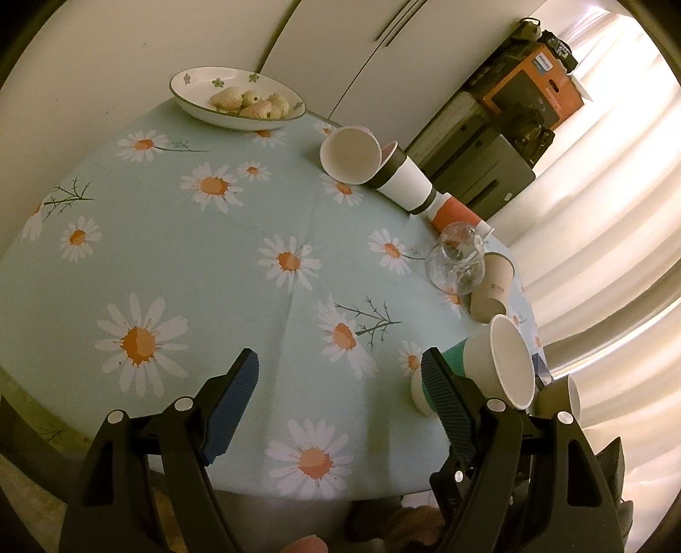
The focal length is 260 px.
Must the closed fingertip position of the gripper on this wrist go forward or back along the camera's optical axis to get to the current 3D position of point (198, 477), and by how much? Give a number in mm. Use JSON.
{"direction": "back", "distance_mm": 90}

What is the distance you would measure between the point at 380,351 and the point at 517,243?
46.96 inches

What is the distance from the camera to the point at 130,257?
5.53 inches

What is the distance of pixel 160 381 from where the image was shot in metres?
0.119

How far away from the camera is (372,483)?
14.8 centimetres

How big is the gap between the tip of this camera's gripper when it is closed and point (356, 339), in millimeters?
80

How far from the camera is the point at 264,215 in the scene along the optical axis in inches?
8.86

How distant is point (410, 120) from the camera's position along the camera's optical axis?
1302mm

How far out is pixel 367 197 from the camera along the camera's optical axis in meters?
0.329

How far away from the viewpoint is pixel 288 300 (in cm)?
19.5

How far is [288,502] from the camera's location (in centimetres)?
11.7

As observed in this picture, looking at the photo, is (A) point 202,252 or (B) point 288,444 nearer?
(B) point 288,444

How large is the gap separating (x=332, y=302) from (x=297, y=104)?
30.3cm

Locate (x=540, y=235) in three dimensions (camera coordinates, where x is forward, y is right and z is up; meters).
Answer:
(0.932, 0.907, 0.222)

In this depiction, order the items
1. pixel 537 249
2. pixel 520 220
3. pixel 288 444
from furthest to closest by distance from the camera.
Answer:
1. pixel 520 220
2. pixel 537 249
3. pixel 288 444

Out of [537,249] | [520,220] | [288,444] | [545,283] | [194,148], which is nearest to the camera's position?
[288,444]

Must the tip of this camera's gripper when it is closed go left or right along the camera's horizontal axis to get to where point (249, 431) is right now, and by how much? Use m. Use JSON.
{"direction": "left", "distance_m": 0.055}

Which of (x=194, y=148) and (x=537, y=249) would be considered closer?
(x=194, y=148)

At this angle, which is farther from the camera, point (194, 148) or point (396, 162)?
point (396, 162)

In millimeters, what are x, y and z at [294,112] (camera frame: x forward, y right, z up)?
(301, -64, 235)

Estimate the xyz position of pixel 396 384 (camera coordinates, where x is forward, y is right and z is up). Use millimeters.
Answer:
(206, 46, -84)

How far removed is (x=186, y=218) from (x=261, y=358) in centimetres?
12.6

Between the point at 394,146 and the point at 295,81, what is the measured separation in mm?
1335

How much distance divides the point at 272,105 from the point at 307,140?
0.075 meters

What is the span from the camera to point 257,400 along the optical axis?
14.6cm

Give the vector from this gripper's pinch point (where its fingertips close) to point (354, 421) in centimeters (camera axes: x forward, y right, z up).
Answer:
(4.0, 0.9, -6.3)

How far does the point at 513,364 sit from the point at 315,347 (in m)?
0.162
